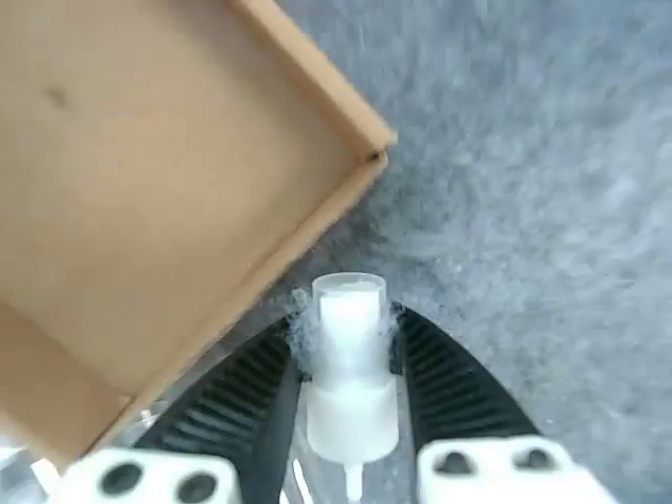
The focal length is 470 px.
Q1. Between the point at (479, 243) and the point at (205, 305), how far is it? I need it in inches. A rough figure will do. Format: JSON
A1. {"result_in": 4}

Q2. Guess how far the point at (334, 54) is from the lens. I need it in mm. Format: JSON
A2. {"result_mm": 149}

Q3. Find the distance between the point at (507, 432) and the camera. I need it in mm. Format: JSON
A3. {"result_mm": 84}

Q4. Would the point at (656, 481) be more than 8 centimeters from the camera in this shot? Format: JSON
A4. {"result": true}

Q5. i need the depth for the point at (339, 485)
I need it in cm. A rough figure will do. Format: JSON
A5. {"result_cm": 20}

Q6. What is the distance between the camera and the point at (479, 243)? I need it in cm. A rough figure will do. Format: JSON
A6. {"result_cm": 17}

